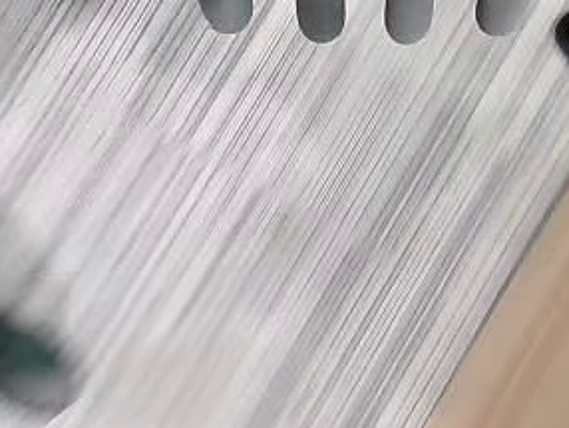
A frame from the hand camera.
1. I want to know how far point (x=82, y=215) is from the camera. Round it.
Point (x=82, y=215) sits about 57 centimetres away.
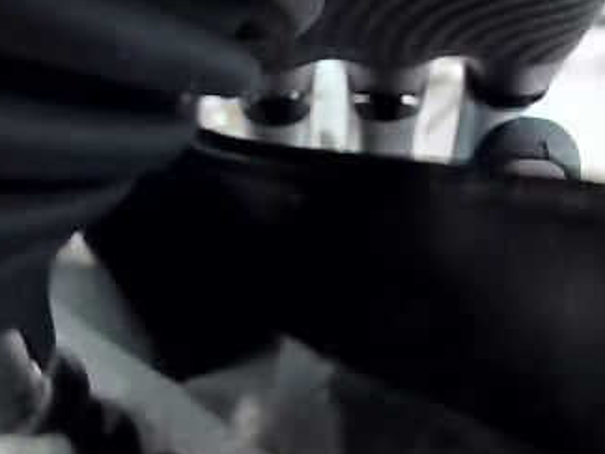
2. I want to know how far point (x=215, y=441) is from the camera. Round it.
Point (x=215, y=441) sits about 10 centimetres away.
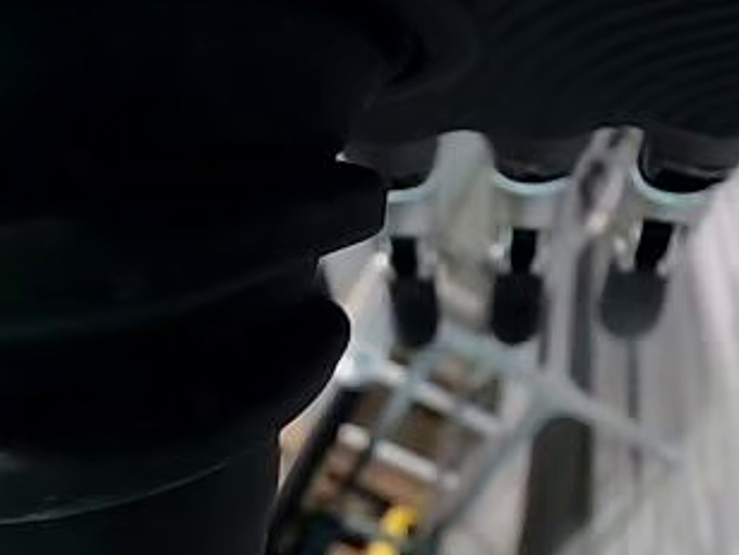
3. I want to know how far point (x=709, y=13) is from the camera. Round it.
Point (x=709, y=13) sits about 8 centimetres away.
